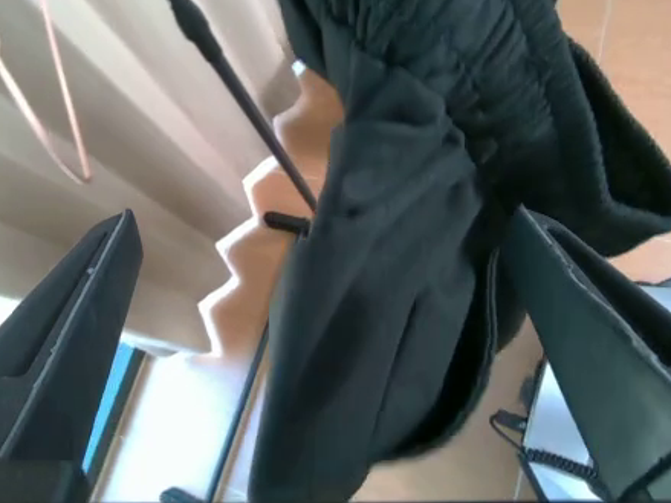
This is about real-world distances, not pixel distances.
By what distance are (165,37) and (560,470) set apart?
1.012 meters

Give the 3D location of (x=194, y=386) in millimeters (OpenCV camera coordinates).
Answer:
(-363, 346, 1255)

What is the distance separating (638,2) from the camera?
130.1 centimetres

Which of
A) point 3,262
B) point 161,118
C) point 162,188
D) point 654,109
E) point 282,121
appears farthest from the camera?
point 282,121

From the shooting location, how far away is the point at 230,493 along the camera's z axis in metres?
1.146

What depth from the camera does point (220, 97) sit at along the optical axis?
110.7 cm

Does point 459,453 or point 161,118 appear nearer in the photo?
point 161,118

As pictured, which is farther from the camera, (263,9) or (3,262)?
(263,9)

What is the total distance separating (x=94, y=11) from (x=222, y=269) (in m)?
0.665

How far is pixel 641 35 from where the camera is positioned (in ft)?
4.170

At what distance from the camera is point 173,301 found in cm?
114.4

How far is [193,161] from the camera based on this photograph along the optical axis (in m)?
1.014

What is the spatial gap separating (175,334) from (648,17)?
1.370 m

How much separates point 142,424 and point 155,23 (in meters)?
0.959

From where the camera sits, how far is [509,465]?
1061mm

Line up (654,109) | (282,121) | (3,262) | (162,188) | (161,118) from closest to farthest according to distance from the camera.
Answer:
1. (3,262)
2. (161,118)
3. (162,188)
4. (654,109)
5. (282,121)

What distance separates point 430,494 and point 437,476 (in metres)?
0.041

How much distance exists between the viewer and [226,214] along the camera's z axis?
1.243 meters

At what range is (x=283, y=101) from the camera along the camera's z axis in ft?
4.503

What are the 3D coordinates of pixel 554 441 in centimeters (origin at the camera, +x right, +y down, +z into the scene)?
(35.3, 30.8, 84.2)

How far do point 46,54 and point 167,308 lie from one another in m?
0.603

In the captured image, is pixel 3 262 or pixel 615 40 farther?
pixel 615 40

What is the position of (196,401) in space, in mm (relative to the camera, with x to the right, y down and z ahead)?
(-354, 381, 1240)
